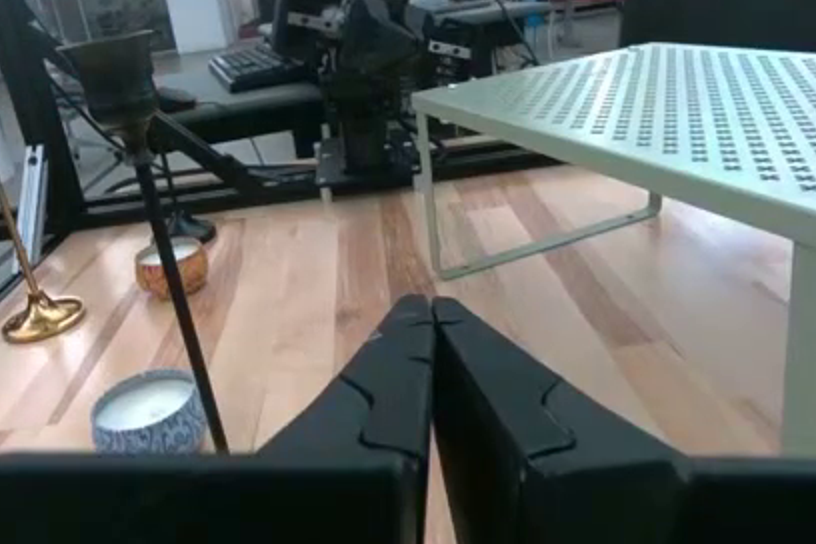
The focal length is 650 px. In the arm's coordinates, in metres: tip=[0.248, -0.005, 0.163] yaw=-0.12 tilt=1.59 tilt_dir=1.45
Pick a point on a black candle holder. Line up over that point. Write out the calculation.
Black candle holder: at (113, 61)
Where the gripper would land: below the image
Error right in the image ~ -0.094 m
Error up in the image ~ 0.130 m
Image right, in the arm's axes = (cos(yaw), sin(yaw)) = (cos(-0.12), sin(-0.12)) = (0.993, -0.120)
Image up, in the arm's axes = (-sin(yaw), cos(yaw)) = (0.120, 0.993)
Move = error right * image right + error up * image up = -0.094 * (0.993, -0.120) + 0.130 * (0.120, 0.993) = (-0.078, 0.140) m
Goal = tip + move = (0.248, -0.005) + (-0.078, 0.140) = (0.170, 0.135) m
Length of the move = sqrt((-0.078)**2 + 0.140**2) = 0.160 m
Lined up before moving (within 0.02 m)? 0.160 >= 0.02, so no
